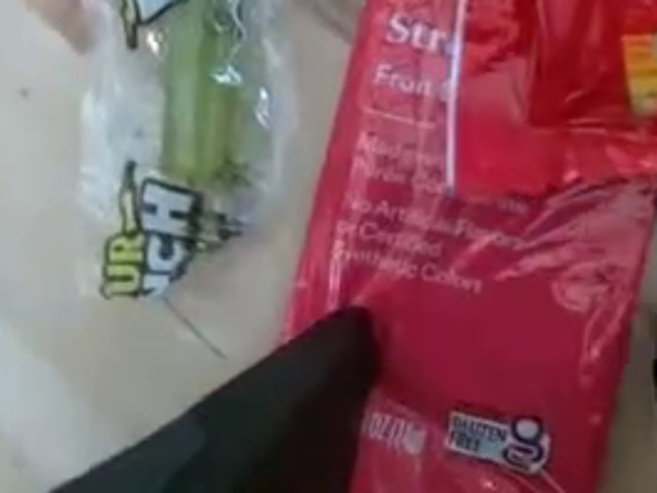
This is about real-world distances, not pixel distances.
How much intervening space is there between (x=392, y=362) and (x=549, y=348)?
21mm

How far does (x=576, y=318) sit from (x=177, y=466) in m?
0.055

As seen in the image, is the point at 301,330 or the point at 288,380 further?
the point at 301,330

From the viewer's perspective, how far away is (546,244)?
100mm

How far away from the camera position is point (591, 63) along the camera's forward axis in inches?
3.16

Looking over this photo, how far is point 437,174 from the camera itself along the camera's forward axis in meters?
0.103

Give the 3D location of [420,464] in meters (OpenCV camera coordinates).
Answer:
(0.012, 0.029, 0.107)

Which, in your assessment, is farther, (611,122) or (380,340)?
(380,340)

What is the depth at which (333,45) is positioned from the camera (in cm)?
11.7

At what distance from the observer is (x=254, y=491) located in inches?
2.52

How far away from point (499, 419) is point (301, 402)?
0.037 meters

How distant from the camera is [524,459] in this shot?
10.3 cm

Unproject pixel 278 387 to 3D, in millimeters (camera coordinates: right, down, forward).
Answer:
(-4, 14, 80)

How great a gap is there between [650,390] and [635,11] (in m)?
0.052

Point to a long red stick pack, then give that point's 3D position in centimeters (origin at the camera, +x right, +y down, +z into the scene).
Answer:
(472, 360), at (1.9, 1.5, 10.4)

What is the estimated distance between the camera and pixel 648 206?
0.317ft

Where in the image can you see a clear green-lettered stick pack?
(172, 38)

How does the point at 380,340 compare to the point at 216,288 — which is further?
the point at 216,288

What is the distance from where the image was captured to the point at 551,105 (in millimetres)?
86
